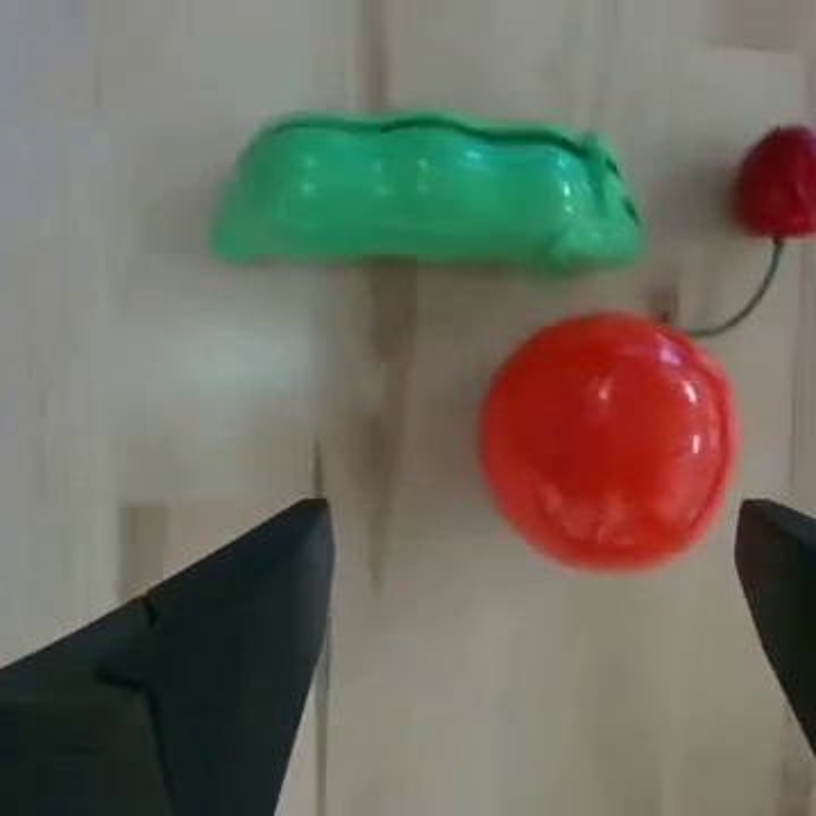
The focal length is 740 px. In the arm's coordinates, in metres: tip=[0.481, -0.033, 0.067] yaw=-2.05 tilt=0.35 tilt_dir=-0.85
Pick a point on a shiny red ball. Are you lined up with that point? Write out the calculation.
Shiny red ball: pixel (608, 418)
Spot straight below the gripper: (512, 492)
Gap right in the image ≈ 0.018 m
Gap up in the image ≈ 0.016 m
Image right, in the arm's axes = (cos(yaw), sin(yaw)) = (cos(-2.05), sin(-2.05)) = (-0.461, -0.887)
Image up, in the arm's axes = (-sin(yaw), cos(yaw)) = (0.887, -0.461)
Move = gap right · image right + gap up · image up = 0.018 · (-0.461, -0.887) + 0.016 · (0.887, -0.461) = (0.006, -0.023) m
Goal = tip + move = (0.481, -0.033) + (0.006, -0.023) = (0.487, -0.056) m
Distance to move = √(0.006² + (-0.023)²) = 0.024 m
Lined up (within 0.02 m)? 0.024 ≥ 0.02, so no
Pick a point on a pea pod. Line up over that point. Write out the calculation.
Pea pod: pixel (440, 189)
Spot straight below the gripper: (512, 492)
Gap right in the image ≈ -0.016 m
Gap up in the image ≈ 0.061 m
Image right, in the arm's axes = (cos(yaw), sin(yaw)) = (cos(-2.05), sin(-2.05)) = (-0.461, -0.887)
Image up, in the arm's axes = (-sin(yaw), cos(yaw)) = (0.887, -0.461)
Move = gap right · image right + gap up · image up = -0.016 · (-0.461, -0.887) + 0.061 · (0.887, -0.461) = (0.061, -0.014) m
Goal = tip + move = (0.481, -0.033) + (0.061, -0.014) = (0.542, -0.047) m
Distance to move = √(0.061² + (-0.014)²) = 0.063 m
Lined up before the move (within 0.02 m)? 0.063 ≥ 0.02, so no
